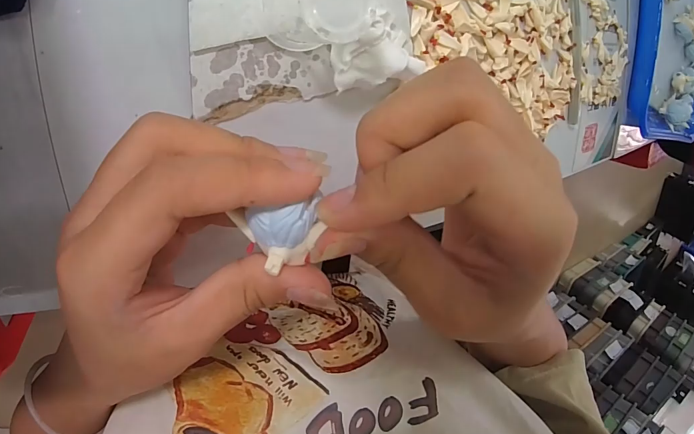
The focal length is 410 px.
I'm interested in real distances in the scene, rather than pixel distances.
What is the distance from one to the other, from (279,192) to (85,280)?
0.059 metres

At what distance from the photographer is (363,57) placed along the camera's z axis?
0.159 meters

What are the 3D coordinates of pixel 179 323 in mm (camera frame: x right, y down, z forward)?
(-52, 35, 121)

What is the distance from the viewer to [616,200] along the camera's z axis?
2.178 meters

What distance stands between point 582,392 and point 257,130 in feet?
0.900

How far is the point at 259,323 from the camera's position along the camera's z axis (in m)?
0.254

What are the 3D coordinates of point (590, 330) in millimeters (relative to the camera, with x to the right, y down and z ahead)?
(1114, 549, 1584)

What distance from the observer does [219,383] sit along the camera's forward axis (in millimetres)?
211

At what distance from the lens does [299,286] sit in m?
0.125

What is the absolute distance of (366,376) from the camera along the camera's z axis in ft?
0.754

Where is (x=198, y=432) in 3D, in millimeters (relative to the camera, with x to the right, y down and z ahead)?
(-74, 120, 190)

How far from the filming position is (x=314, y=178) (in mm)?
114

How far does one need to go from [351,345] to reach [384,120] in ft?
0.565

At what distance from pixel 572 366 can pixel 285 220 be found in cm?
25.6

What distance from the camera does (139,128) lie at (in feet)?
0.344

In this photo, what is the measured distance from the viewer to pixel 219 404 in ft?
0.663
